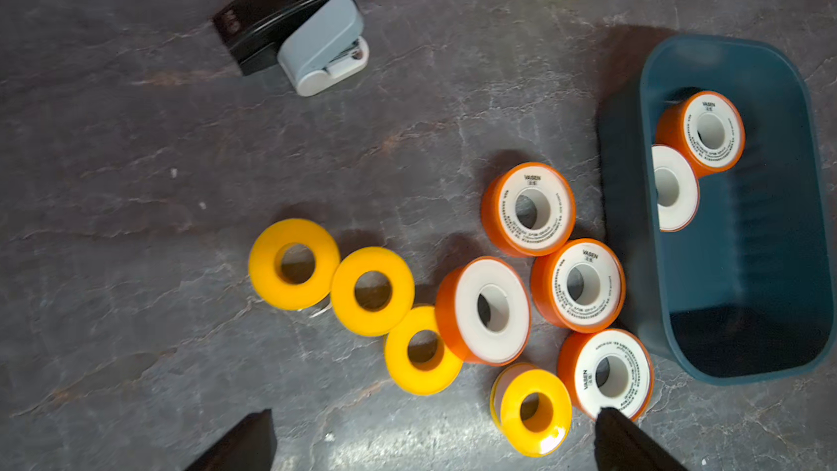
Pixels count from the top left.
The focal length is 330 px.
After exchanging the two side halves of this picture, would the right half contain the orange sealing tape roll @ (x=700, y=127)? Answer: no
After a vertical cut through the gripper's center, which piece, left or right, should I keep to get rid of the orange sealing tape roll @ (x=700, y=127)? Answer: left
